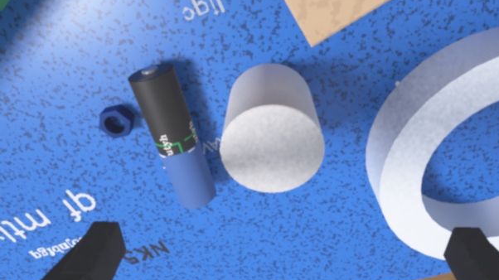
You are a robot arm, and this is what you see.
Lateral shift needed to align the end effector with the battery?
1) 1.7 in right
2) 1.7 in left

2) 1.7 in left

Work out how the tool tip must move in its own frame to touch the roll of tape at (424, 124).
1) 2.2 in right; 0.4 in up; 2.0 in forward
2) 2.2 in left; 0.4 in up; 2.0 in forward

1) 2.2 in right; 0.4 in up; 2.0 in forward

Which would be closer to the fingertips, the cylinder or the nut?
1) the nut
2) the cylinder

2) the cylinder

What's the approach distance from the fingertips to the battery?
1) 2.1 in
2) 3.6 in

1) 2.1 in

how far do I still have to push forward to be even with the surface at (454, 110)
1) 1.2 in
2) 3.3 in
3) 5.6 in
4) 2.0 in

4) 2.0 in

